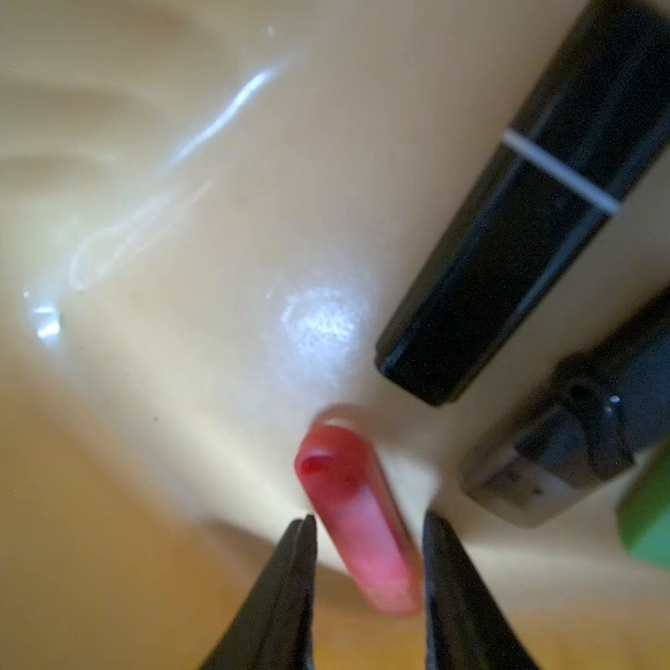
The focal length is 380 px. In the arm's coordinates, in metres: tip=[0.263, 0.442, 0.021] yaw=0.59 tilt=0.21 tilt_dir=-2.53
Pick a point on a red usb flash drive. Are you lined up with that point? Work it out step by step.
Red usb flash drive: pixel (358, 522)
Where the gripper would land: (372, 547)
Offset right in the image ≈ -0.003 m
Offset up in the image ≈ 0.014 m
Image right, in the arm's axes = (cos(yaw), sin(yaw)) = (cos(0.59), sin(0.59)) = (0.831, 0.556)
Image up, in the arm's axes = (-sin(yaw), cos(yaw)) = (-0.556, 0.831)
Move = offset right × image right + offset up × image up = -0.003 × (0.831, 0.556) + 0.014 × (-0.556, 0.831) = (-0.010, 0.010) m
Goal = tip + move = (0.263, 0.442) + (-0.010, 0.010) = (0.253, 0.452) m
Length of the move = √((-0.010)² + 0.010²) = 0.014 m
Lined up (within 0.02 m)? 0.014 < 0.02, so yes
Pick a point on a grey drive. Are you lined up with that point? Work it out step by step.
Grey drive: pixel (620, 407)
Where the gripper would land: (372, 547)
Offset right in the image ≈ 0.042 m
Offset up in the image ≈ 0.049 m
Image right, in the arm's axes = (cos(yaw), sin(yaw)) = (cos(0.59), sin(0.59)) = (0.831, 0.556)
Image up, in the arm's axes = (-sin(yaw), cos(yaw)) = (-0.556, 0.831)
Move = offset right × image right + offset up × image up = 0.042 × (0.831, 0.556) + 0.049 × (-0.556, 0.831) = (0.008, 0.064) m
Goal = tip + move = (0.263, 0.442) + (0.008, 0.064) = (0.271, 0.506) m
Length of the move = √(0.008² + 0.064²) = 0.064 m
Lined up (within 0.02 m)? 0.064 ≥ 0.02, so no
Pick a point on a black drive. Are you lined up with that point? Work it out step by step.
Black drive: pixel (534, 231)
Where the gripper would land: (372, 547)
Offset right in the image ≈ 0.023 m
Offset up in the image ≈ 0.075 m
Image right, in the arm's axes = (cos(yaw), sin(yaw)) = (cos(0.59), sin(0.59)) = (0.831, 0.556)
Image up, in the arm's axes = (-sin(yaw), cos(yaw)) = (-0.556, 0.831)
Move = offset right × image right + offset up × image up = 0.023 × (0.831, 0.556) + 0.075 × (-0.556, 0.831) = (-0.023, 0.075) m
Goal = tip + move = (0.263, 0.442) + (-0.023, 0.075) = (0.240, 0.517) m
Length of the move = √((-0.023)² + 0.075²) = 0.078 m
Lined up (within 0.02 m)? 0.078 ≥ 0.02, so no
